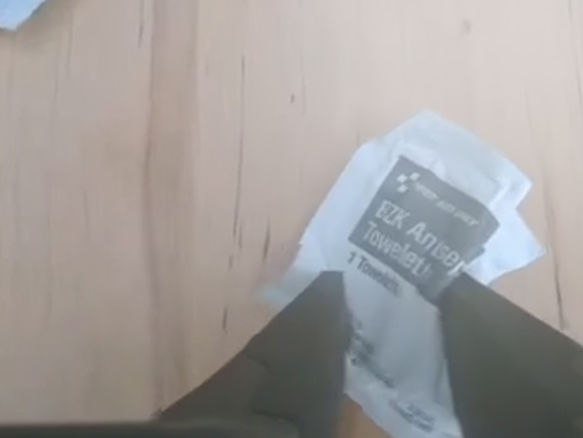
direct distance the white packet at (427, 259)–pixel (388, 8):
1.9 inches
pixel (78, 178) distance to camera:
4.3 inches
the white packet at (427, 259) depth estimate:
3.9 inches
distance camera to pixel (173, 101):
4.3 inches
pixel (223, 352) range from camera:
4.1 inches
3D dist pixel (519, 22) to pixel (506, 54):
0.3 inches
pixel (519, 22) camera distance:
4.1 inches
